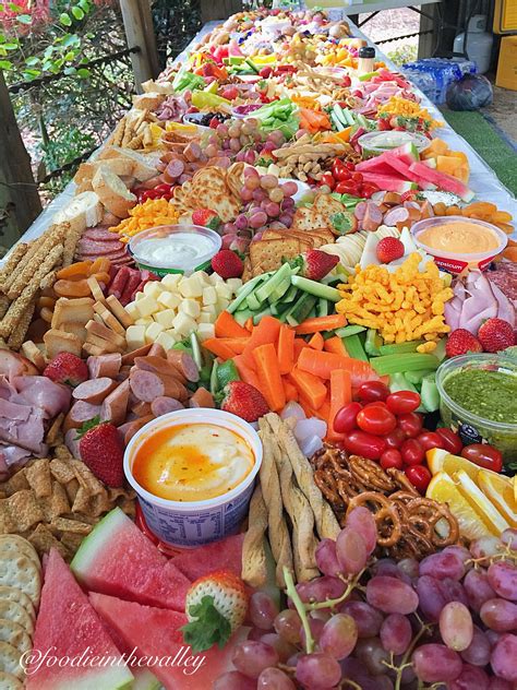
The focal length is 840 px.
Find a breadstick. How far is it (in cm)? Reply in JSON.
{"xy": [255, 542], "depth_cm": 58.5}
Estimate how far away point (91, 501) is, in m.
0.625
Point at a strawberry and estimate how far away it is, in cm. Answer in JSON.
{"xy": [214, 609], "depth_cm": 49.7}
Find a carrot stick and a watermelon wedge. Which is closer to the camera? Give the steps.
Carrot stick: pixel (269, 376), depth ~ 72.6 cm
Watermelon wedge: pixel (128, 564), depth ~ 58.1 cm
Depths: 58.1 < 72.6
Closer: watermelon wedge
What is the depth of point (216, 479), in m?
0.607
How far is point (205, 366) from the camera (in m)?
0.773
